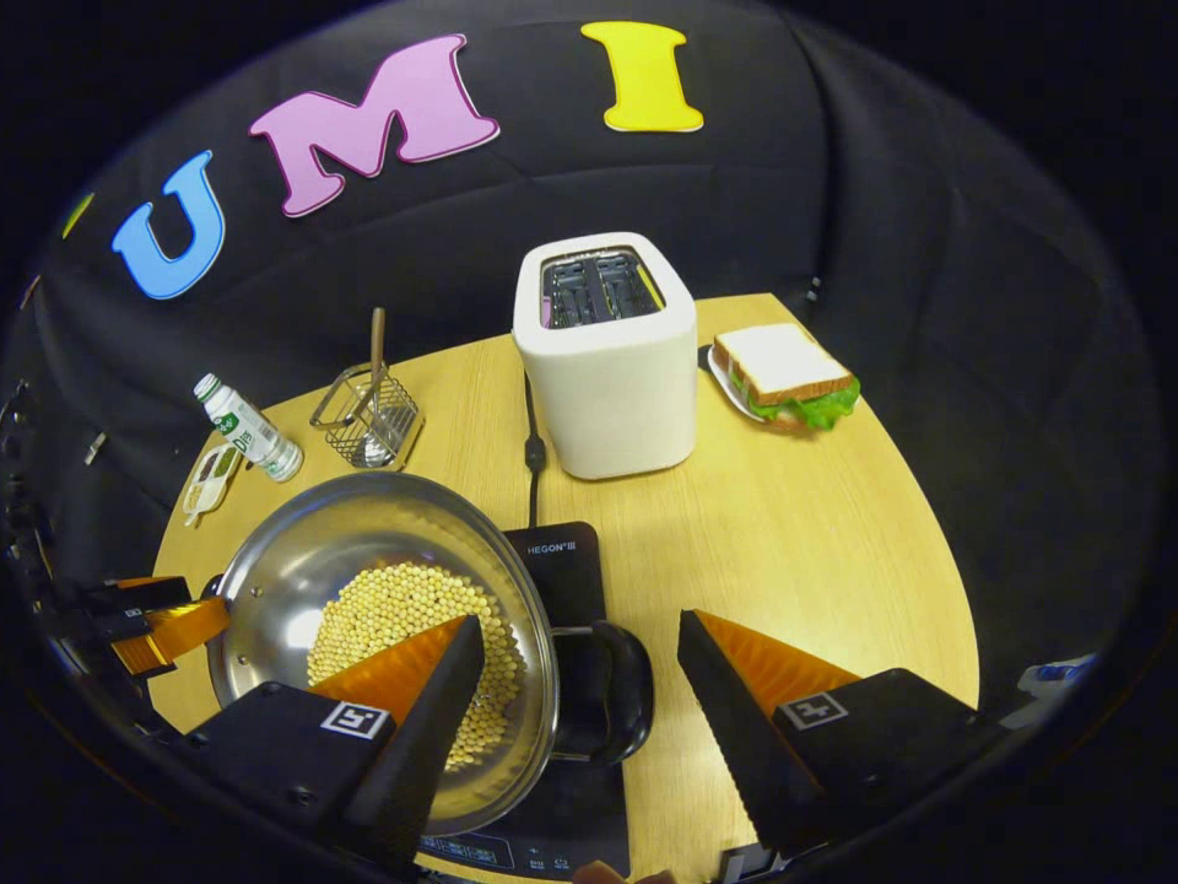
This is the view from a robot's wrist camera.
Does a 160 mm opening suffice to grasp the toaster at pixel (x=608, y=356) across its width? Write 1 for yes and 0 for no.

1

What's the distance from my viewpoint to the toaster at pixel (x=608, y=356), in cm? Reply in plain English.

The toaster at pixel (x=608, y=356) sits 22.8 cm from the camera.

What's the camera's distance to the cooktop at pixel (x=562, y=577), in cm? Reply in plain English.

The estimated depth of the cooktop at pixel (x=562, y=577) from the camera is 24.4 cm.

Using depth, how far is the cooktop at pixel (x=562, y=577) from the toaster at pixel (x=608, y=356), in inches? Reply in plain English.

The distance from the cooktop at pixel (x=562, y=577) to the toaster at pixel (x=608, y=356) is 6.3 in.

